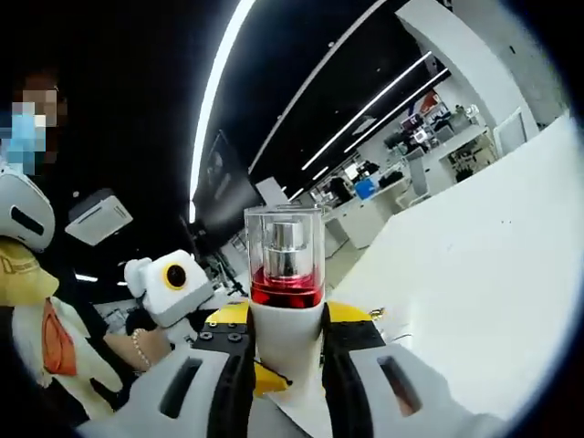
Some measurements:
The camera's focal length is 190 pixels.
Prompt: Compute the depth of point x=161, y=173 in camera coordinates. Reply in plain English.
Response: In camera coordinates, point x=161, y=173 has a depth of 242.6 centimeters.

Prompt: Could you work out the distance between point x=161, y=173 and point x=388, y=231? Reply in plain English.
Response: The 3D distance between point x=161, y=173 and point x=388, y=231 comes to 299.7 centimeters.

Prompt: Please report the distance between the lens and point x=407, y=229. Reply in plain English.
Response: Looking through the camera, point x=407, y=229 is about 80.1 centimeters away.

Prompt: what depth is point x=408, y=306 at
Reply in plain English.
Response: From the lens, point x=408, y=306 is about 37.9 centimeters away.

Prompt: So how far away from us is point x=375, y=123 in this picture? Reply in plain English.
Response: Along the camera's viewing axis, point x=375, y=123 is 512.4 centimeters out.

Prompt: What's the distance between point x=408, y=306 and point x=375, y=123? Reply in plain English.
Response: From point x=408, y=306 to point x=375, y=123 it is 624.7 centimeters.

Prompt: Point x=388, y=231 or point x=131, y=215, which one's closer? Reply in plain English.
Response: Of the two, point x=131, y=215 and point x=388, y=231, the one nearest the camera is point x=388, y=231.

Prompt: what depth is point x=389, y=297 at
Reply in plain English.
Response: In this image, the depth of point x=389, y=297 is roughly 46.9 centimeters.

